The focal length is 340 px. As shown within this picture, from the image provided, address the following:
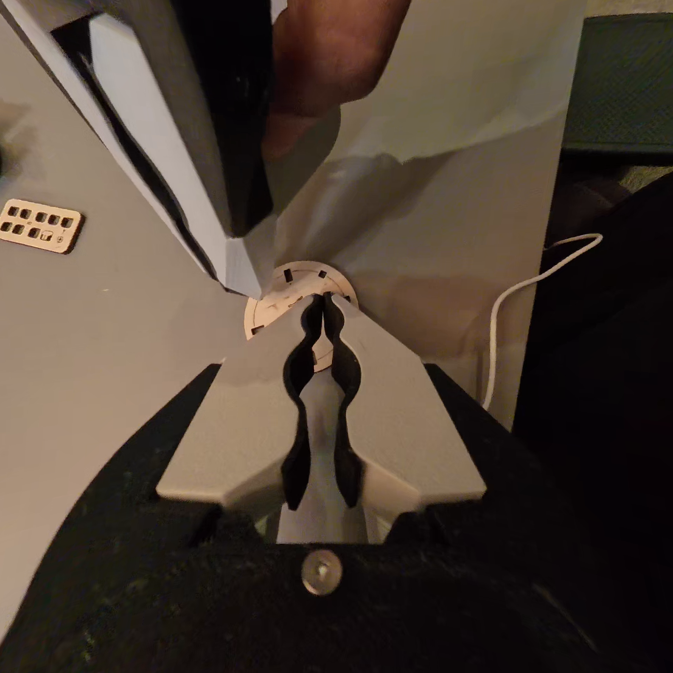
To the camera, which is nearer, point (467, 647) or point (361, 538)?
point (467, 647)

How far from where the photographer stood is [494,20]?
0.173 m

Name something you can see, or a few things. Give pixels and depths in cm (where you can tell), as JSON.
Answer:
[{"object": "grey worktop", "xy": [53, 328], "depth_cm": 17.5}, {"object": "slotted rectangular plate", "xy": [39, 225], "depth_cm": 18.7}, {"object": "white cable", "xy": [493, 336]}]

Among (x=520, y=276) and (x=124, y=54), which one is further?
(x=520, y=276)

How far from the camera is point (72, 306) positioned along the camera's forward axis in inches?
6.93

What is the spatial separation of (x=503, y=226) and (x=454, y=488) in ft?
0.409

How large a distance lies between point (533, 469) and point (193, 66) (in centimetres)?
9.0

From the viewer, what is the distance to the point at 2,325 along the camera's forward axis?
0.180 m

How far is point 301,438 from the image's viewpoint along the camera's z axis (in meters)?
0.075

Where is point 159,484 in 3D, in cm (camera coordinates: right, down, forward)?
(-3.4, 2.9, 6.5)

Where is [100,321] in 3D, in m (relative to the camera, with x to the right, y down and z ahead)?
(-0.120, -0.007, 0.171)

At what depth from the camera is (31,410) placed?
166 mm

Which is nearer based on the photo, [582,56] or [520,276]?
[520,276]

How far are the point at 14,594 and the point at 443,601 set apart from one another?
0.202 meters

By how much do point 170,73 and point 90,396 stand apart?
16.3 cm

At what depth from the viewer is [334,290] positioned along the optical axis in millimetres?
155

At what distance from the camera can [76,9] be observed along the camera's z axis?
67 millimetres

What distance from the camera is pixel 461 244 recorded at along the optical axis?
0.152 meters
